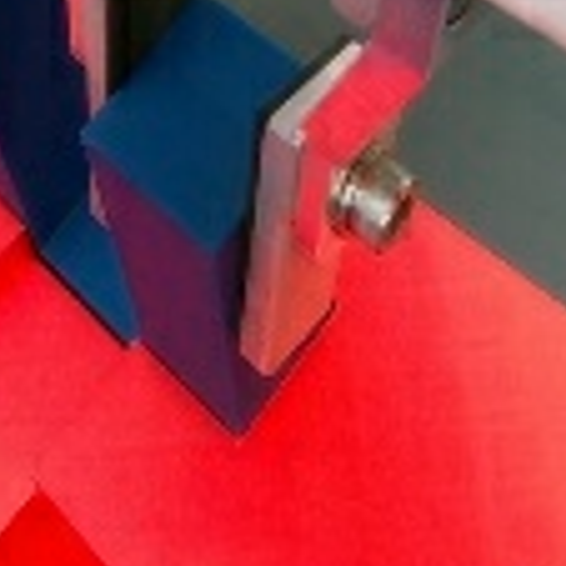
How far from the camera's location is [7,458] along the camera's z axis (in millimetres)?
175

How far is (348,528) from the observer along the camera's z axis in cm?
15.8

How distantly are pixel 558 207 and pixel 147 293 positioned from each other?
156 mm

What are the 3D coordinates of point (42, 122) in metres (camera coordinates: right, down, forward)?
(-0.058, -0.029, 0.186)

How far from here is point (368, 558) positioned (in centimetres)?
15.5

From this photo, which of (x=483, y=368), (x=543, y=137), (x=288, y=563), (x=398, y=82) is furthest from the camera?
(x=543, y=137)

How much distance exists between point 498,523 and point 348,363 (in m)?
0.04

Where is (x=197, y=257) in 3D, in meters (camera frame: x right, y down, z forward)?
(-0.014, -0.003, 0.127)

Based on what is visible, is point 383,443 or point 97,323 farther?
point 97,323

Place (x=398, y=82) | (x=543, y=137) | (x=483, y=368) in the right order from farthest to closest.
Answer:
(x=543, y=137)
(x=483, y=368)
(x=398, y=82)

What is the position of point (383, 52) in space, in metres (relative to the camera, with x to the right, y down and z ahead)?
(0.013, -0.023, 0.113)

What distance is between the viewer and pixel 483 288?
0.18 metres

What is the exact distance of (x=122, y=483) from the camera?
0.16 metres

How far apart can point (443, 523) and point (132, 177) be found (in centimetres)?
7.9

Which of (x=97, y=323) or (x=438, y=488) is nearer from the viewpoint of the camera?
(x=438, y=488)

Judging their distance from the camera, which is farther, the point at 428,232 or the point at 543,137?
the point at 543,137

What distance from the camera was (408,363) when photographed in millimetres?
175

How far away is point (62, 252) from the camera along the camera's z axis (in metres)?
0.20

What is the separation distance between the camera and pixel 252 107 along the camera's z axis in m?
0.14

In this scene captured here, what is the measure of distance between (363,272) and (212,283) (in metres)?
0.06

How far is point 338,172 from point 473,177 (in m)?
0.17

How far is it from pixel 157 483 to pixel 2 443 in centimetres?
4.3

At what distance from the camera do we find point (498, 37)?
0.30 m
